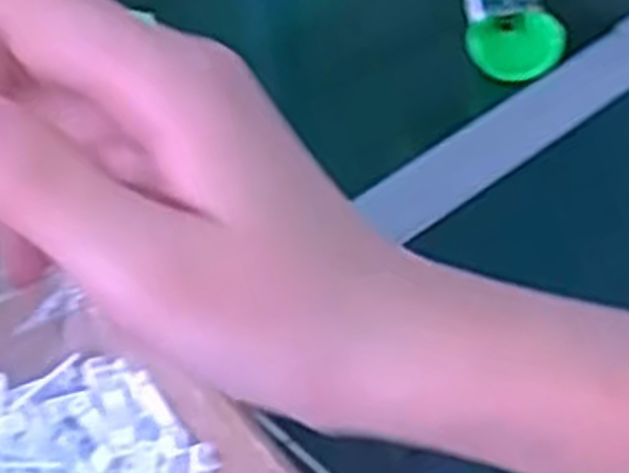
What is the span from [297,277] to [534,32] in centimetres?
51.5

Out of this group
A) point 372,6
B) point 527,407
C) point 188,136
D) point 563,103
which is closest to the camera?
point 188,136

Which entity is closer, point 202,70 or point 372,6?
point 202,70

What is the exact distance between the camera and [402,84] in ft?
3.503

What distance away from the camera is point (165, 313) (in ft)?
0.702

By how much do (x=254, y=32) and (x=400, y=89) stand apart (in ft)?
0.496

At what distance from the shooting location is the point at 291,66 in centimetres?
110.8

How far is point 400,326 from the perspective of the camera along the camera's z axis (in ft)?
0.764

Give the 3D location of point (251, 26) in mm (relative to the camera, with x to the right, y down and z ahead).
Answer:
(-61, -200, 1095)

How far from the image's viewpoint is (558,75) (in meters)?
0.716

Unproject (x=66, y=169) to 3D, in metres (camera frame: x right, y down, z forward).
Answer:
(-0.045, -0.012, 0.209)

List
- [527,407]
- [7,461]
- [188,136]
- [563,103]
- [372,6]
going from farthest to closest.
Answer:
1. [372,6]
2. [563,103]
3. [7,461]
4. [527,407]
5. [188,136]

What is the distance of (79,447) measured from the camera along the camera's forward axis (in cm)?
45.5

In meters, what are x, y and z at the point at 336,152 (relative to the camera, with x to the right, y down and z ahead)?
(0.021, -0.082, 1.122)

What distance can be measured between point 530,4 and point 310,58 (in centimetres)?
40.8

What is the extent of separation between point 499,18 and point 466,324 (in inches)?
19.77

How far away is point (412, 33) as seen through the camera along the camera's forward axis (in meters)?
1.038

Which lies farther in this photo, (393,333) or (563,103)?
(563,103)

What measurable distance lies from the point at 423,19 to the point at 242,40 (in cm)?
18.3

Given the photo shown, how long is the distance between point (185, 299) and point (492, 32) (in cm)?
52.2

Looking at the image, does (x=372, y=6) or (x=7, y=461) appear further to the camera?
(x=372, y=6)

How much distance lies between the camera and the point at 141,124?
0.714 feet

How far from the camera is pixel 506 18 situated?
0.714 metres
